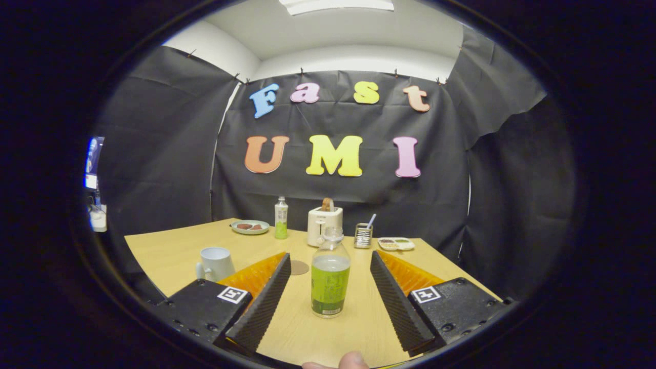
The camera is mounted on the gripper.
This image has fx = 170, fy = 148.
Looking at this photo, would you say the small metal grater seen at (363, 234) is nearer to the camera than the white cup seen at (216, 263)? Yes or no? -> No
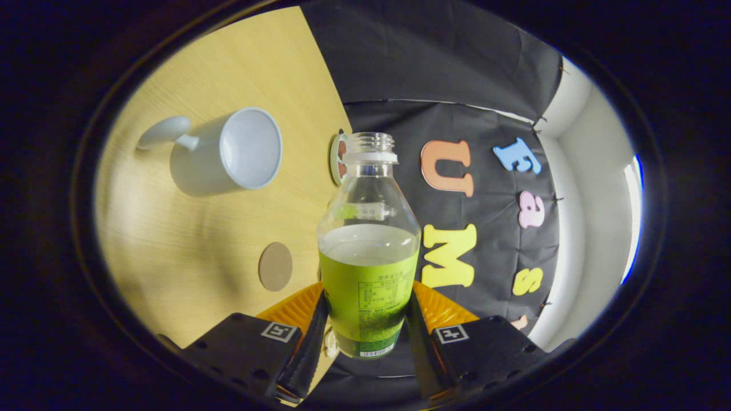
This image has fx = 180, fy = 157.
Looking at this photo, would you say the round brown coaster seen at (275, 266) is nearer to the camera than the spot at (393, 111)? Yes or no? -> Yes
